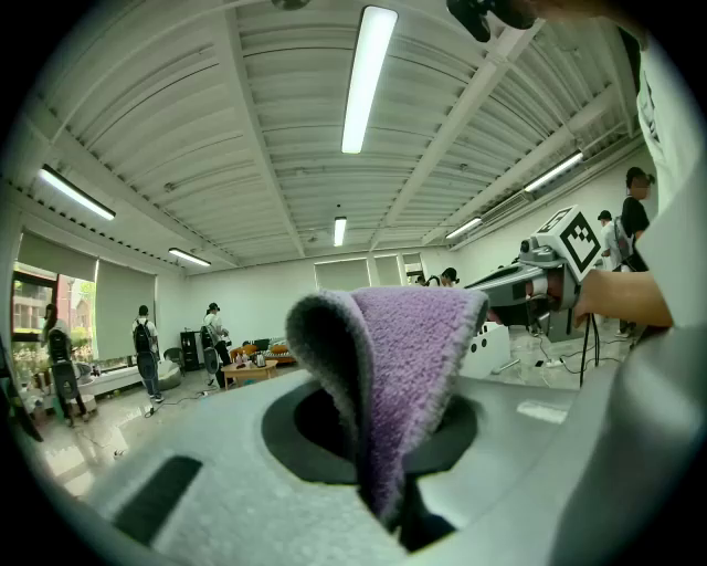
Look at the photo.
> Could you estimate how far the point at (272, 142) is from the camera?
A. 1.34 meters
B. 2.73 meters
A. 1.34 meters
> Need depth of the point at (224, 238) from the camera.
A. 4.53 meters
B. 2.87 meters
B. 2.87 meters
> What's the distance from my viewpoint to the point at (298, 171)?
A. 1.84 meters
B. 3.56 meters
A. 1.84 meters
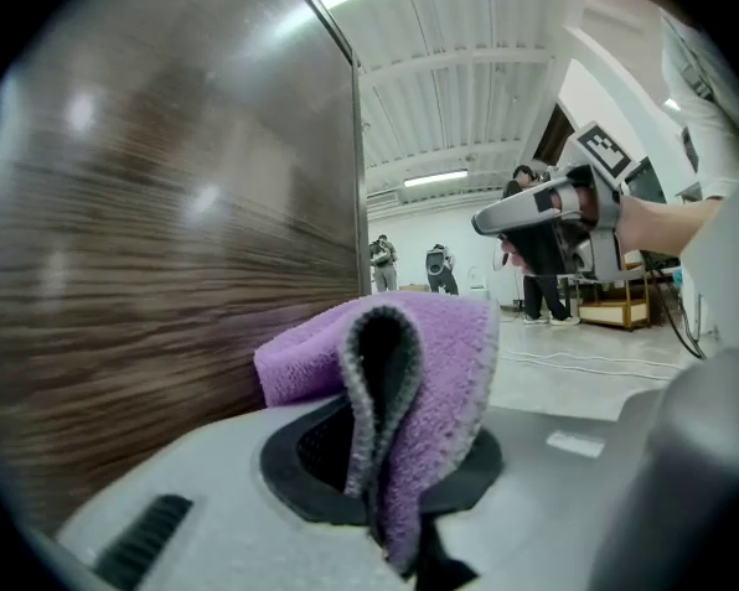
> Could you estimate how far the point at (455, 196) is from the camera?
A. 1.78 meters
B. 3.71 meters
B. 3.71 meters
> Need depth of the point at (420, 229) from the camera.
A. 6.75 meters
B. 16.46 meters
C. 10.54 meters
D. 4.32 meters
D. 4.32 meters
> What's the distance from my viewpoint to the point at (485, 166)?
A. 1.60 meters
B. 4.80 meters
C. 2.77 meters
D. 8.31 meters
C. 2.77 meters
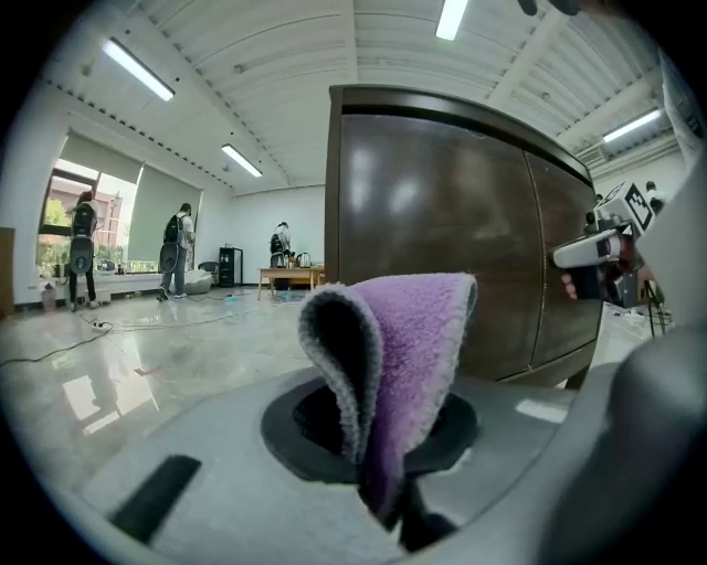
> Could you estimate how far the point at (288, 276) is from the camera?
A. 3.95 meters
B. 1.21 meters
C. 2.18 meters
C. 2.18 meters
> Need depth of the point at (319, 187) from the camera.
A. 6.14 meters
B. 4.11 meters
B. 4.11 meters
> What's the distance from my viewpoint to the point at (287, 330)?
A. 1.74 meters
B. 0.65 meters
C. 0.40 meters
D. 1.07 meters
D. 1.07 meters
